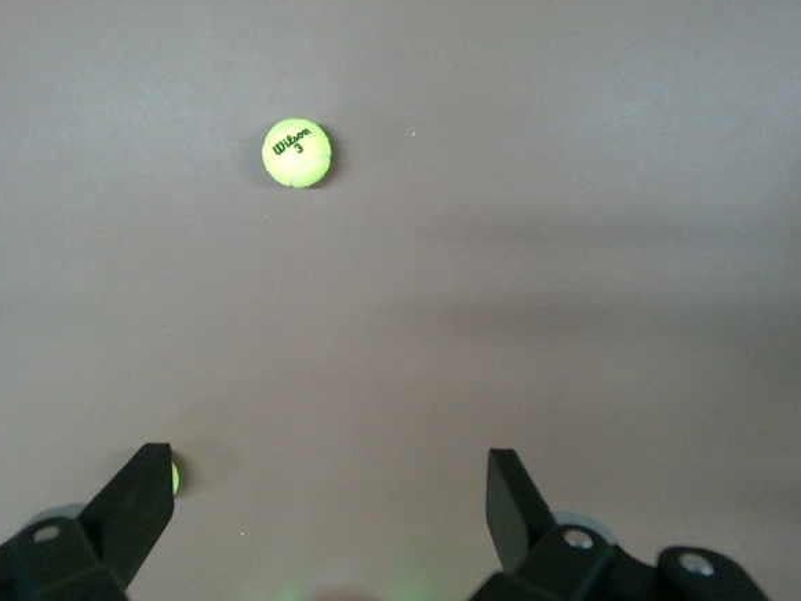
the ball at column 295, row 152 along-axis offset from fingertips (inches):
14
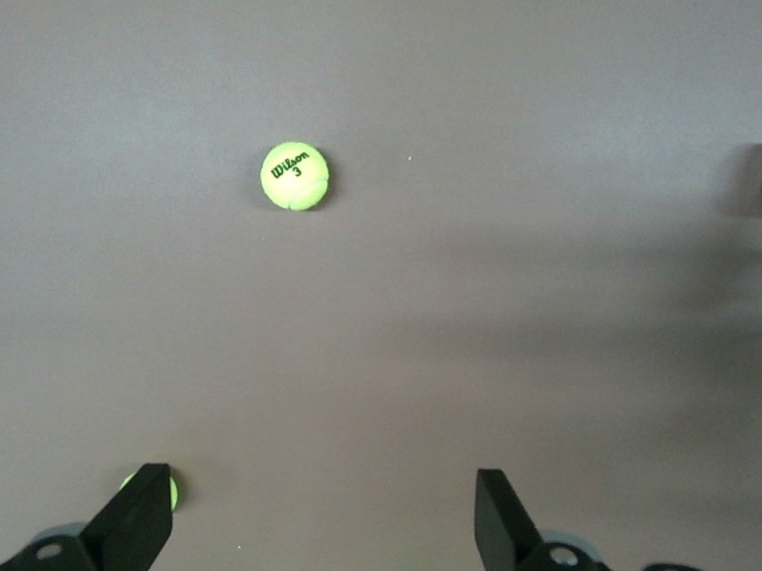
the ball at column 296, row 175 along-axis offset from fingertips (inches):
14
